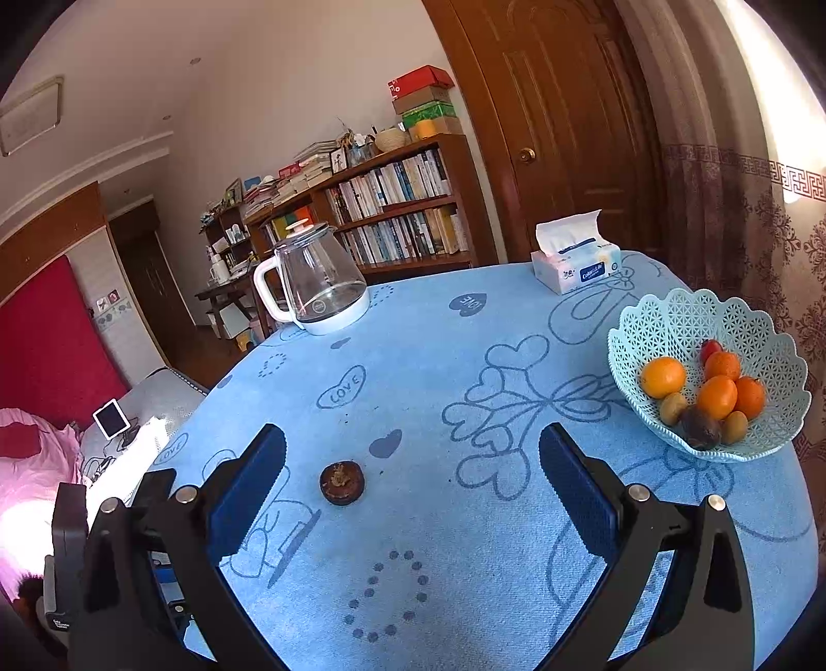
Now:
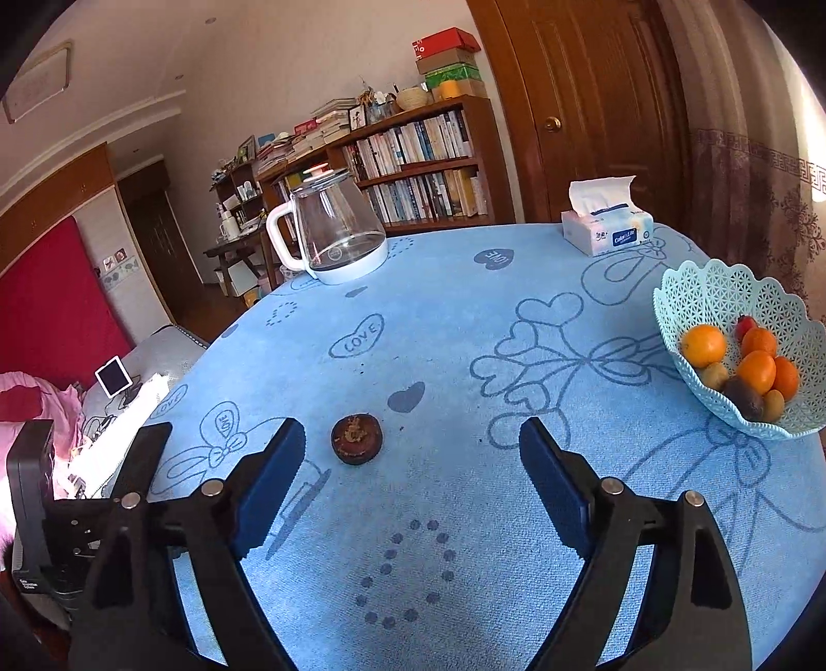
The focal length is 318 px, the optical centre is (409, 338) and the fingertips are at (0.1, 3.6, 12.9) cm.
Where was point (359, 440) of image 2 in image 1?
[343, 484]
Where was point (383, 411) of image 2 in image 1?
[365, 457]
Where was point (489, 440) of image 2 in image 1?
[457, 480]
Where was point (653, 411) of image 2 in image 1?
[611, 445]
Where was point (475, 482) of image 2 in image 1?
[445, 518]
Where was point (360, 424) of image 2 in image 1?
[344, 470]
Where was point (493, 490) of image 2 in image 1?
[460, 524]
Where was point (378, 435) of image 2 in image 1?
[360, 480]
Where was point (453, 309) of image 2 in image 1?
[428, 358]
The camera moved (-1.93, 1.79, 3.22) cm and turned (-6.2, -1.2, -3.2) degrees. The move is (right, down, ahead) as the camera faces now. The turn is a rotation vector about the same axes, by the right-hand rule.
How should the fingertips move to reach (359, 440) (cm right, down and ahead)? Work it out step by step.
Match in image 1: (343, 484)
Lens distortion: too large to triangulate
Depth ≈ 22.5 cm
Right of the camera ≈ -3.7 cm
Down from the camera ≈ 7.6 cm
From the fingertips = (right, down, depth) - fingertips = (-3.7, 7.6, 22.5) - (0.1, 3.6, 12.9) = (-3.8, 4.0, 9.6) cm
Would closing now pinch that exact spot? no
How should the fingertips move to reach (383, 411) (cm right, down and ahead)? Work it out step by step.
Match in image 1: (365, 457)
Lens distortion: too large to triangulate
Depth ≈ 27.1 cm
Right of the camera = (x - centre x) × depth / focal length = (383 - 409) × 27.1 / 318 = -2.2 cm
Down from the camera = (y - centre y) × depth / focal length = (411 - 338) × 27.1 / 318 = 6.2 cm
From the fingertips = (right, down, depth) - fingertips = (-2.2, 6.2, 27.1) - (0.1, 3.6, 12.9) = (-2.3, 2.6, 14.2) cm
Would closing now pinch that exact spot? no
